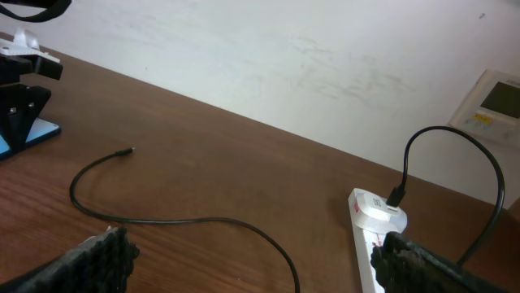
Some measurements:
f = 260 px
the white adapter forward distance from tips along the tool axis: 204 mm.
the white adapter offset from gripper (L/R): Right 157 mm.
